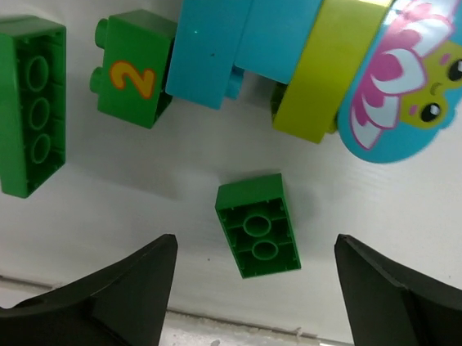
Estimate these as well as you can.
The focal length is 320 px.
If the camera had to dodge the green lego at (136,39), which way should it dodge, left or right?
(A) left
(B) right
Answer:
B
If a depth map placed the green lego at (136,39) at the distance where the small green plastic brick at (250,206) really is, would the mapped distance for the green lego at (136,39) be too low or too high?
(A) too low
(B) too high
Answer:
B
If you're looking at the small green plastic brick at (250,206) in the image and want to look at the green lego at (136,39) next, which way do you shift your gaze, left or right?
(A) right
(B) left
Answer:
B
